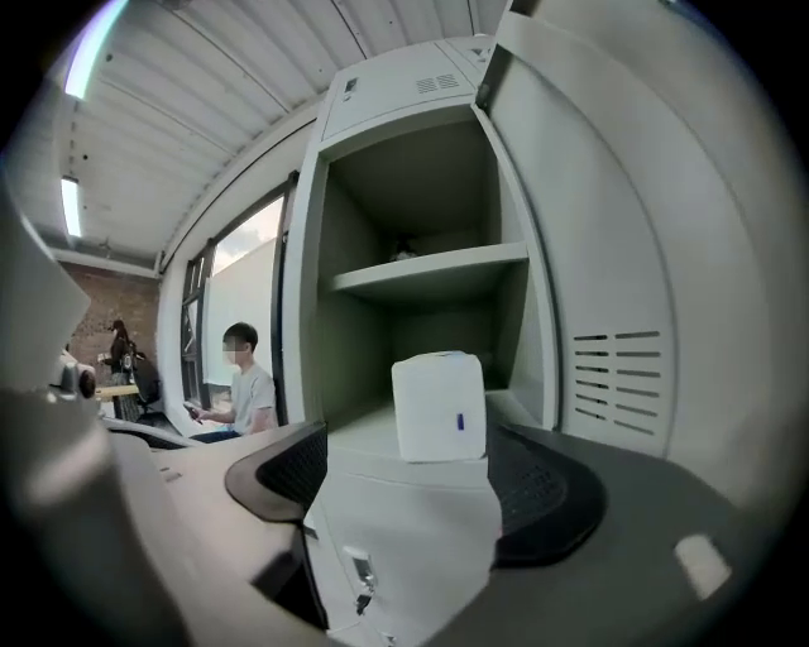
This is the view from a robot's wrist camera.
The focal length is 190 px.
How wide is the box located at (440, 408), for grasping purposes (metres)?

0.076 m

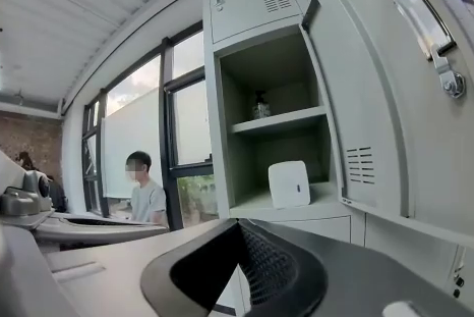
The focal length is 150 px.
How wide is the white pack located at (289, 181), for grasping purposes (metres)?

0.080 m

